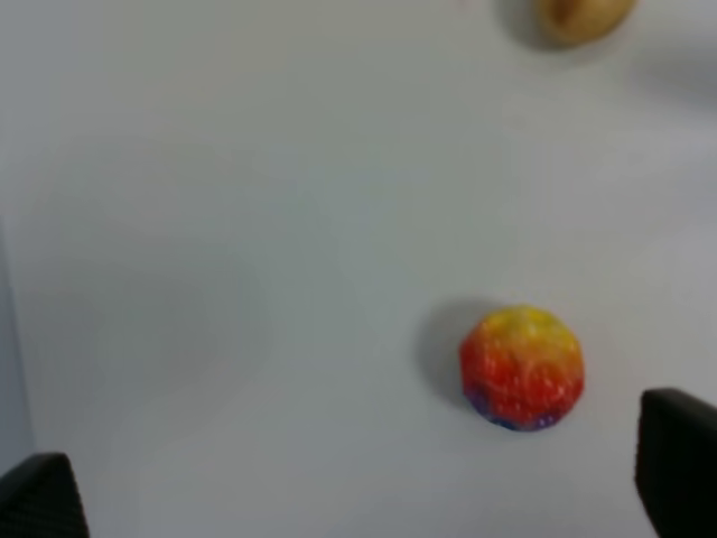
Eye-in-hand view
closest between pixel 224,189 and the ball at 523,368: the ball at 523,368
pixel 56,33 depth from viewpoint: 0.525 metres
dist the ball at 523,368 to pixel 56,33: 0.426 metres
pixel 252,225 distance from viewpoint: 0.456 metres
viewer distance to pixel 512,493: 0.385 metres
pixel 166,439 distance to camera: 0.448 metres
